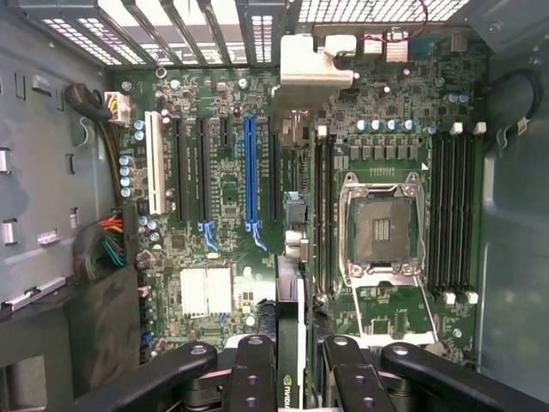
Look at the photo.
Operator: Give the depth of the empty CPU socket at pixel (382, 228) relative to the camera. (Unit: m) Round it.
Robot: About 0.30 m from the camera.
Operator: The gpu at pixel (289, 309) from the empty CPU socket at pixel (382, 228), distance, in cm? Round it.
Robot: That's roughly 20 cm.
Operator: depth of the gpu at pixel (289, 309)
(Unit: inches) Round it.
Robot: Estimated at 5 in.
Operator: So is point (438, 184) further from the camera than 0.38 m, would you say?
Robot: No.
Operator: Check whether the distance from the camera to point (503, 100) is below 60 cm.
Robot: Yes.
